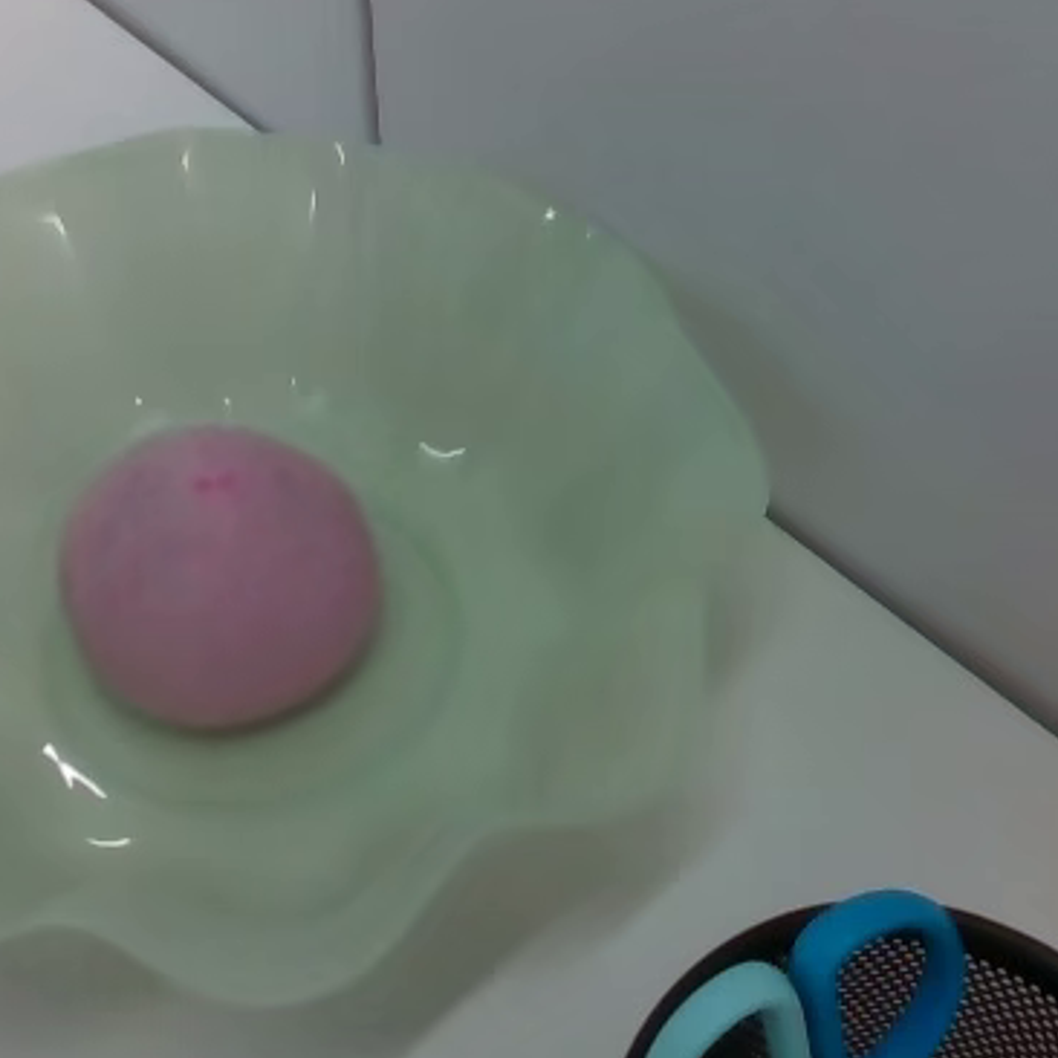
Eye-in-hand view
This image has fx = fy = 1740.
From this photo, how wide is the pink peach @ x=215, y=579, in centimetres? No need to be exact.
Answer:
My estimate is 6cm.
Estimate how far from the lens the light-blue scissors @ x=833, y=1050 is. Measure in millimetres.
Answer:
I'd estimate 238mm.
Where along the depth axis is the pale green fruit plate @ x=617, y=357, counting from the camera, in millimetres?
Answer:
Around 395mm.
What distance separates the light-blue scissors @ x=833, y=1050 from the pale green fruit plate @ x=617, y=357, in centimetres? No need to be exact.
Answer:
About 20cm apart.
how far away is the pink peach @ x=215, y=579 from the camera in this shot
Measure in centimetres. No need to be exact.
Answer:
It's roughly 35cm from the lens.
